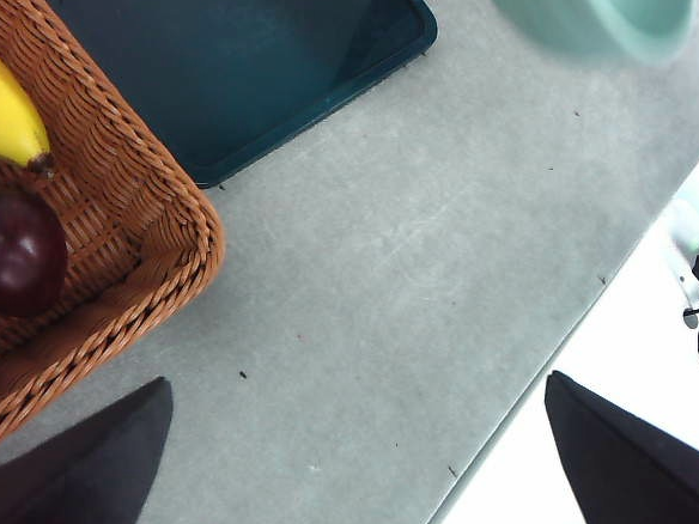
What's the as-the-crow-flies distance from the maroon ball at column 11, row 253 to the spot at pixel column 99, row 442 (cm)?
19 cm.

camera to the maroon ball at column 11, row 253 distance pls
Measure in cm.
25 cm.

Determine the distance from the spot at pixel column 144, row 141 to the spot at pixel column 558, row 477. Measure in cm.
36 cm.

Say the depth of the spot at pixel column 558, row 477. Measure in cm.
41 cm.

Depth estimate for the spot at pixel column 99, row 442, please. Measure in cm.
9 cm.

